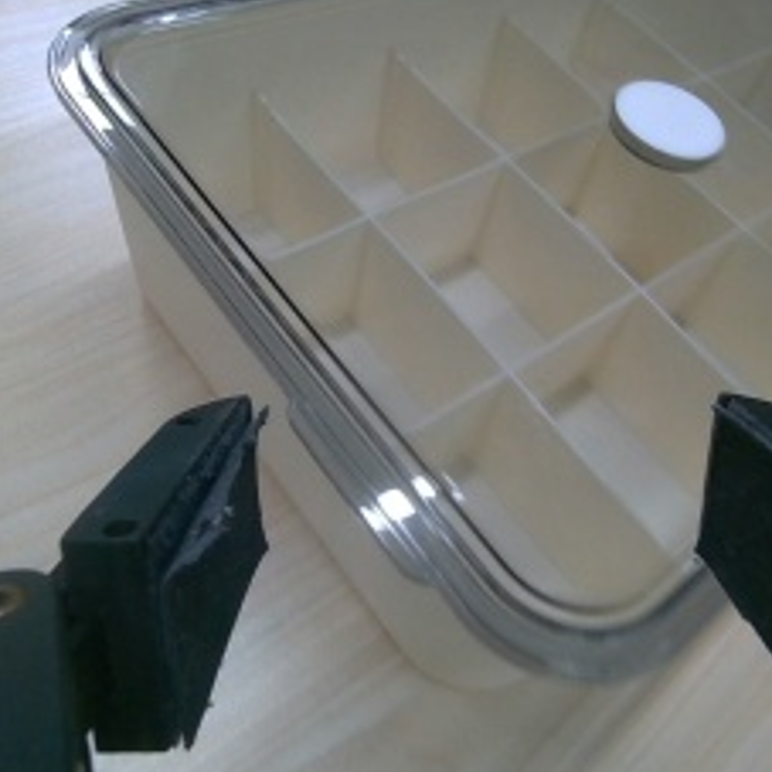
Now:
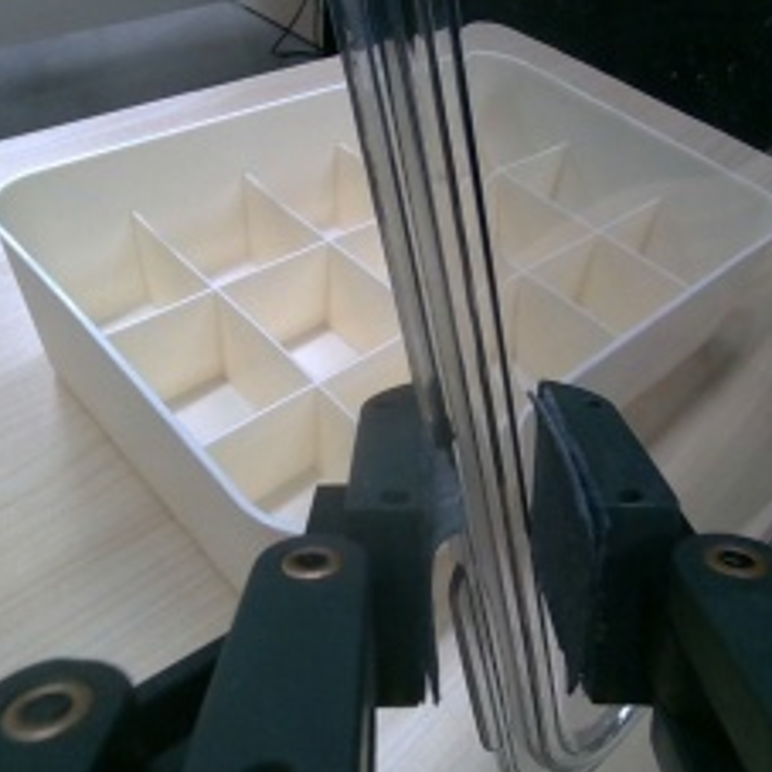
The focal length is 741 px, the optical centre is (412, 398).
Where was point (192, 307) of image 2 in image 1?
[338, 240]
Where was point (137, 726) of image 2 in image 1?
on the gripper
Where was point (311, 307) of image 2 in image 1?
[462, 237]
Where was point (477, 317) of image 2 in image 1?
moved
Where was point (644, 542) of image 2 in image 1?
on the gripper
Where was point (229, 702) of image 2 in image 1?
on the gripper
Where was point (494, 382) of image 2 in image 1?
moved
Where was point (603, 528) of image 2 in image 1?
on the gripper
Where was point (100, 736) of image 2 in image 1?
on the gripper
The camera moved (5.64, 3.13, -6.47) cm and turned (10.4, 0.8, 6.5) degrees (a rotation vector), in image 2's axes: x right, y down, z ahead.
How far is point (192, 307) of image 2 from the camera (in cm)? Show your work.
In image 1: (338, 240)
Lens distortion: small
Corrected for the turn = (338, 240) rotated by (-10.4, -0.8, -6.5) degrees = (320, 386)
Disparity in x = 320 − 192 = 128 px
Pixels from centre = 320 − 412 = -92 px
Depth = (focal length × move right − pixels from centre × move ahead) ÷ disparity = (741 × 5.64 − (-92) × (-6.47)) ÷ 128 = (4179.24 − 595.24) ÷ 128 = 3584 ÷ 128 = 28.0 cm
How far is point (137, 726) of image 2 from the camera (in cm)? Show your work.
In image 1: it moves with the camera, so can't triangulate
Estimated depth ≈ 6.1 cm
